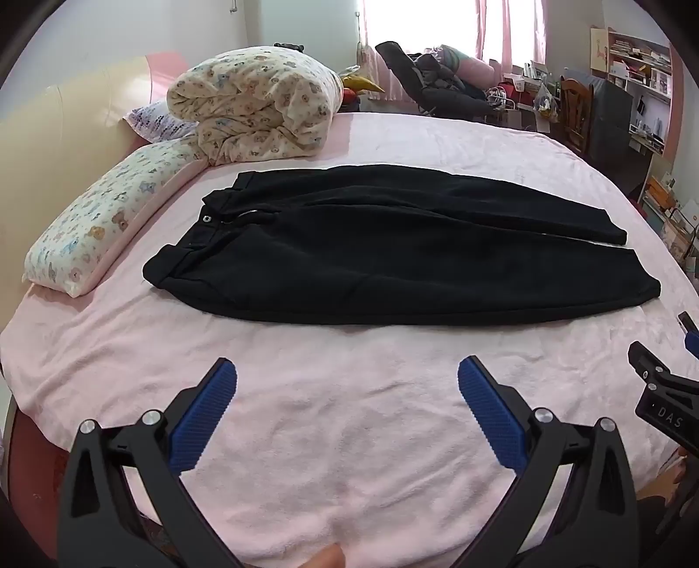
Between pixel x=302, y=274 and the pink bed near x=350, y=415, the one more in the foreground is the pink bed near x=350, y=415.
Pixel x=414, y=189 is farther from the camera than the pants near x=393, y=254 by 8.8cm.
From where the picture was taken, pixel x=408, y=97 is about 186.8cm away.
Pixel x=455, y=324 lies at roughly 28.7cm from the camera.
The nearer to the camera, of pixel x=400, y=501 and pixel x=451, y=103, is pixel x=400, y=501.
The camera's distance to pixel x=371, y=400 comes out to 23.1cm.
Taking depth into account, pixel x=302, y=274 and the pink bed near x=350, y=415 are 17.1cm apart.
